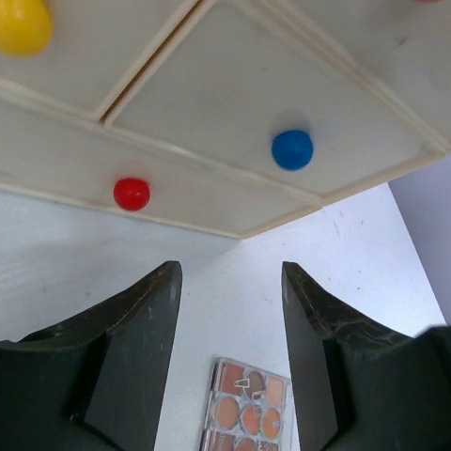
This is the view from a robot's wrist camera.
If a pan meant to centre the yellow knob @ 15,27 went the wrong way, which edge of the view would the yellow knob @ 15,27 drift toward, right or left?
a. left b. right
Answer: a
If the image is read out row by row starting from the top, is the blue knob @ 292,145 reached before the multicoloured palette?
a. no b. yes
Answer: b
In the horizontal range covered by the multicoloured palette and the small red knob @ 132,192, is the small red knob @ 132,192 at the right or left end?
a. left b. right
Answer: a
Sorting items by how far they are from the camera, farthest first, does the blue knob @ 292,145 come after the multicoloured palette?
a. no b. yes
Answer: b
If the arm drove the camera straight at either of the multicoloured palette or the yellow knob @ 15,27 at the same speed, which would leave more time to stop before impact?
a. the yellow knob b. the multicoloured palette
Answer: b
Cutting a taut straight cable from the camera to each object, which object, the small red knob @ 132,192 or the yellow knob @ 15,27, gets the longer cable?
a. the yellow knob b. the small red knob
Answer: b
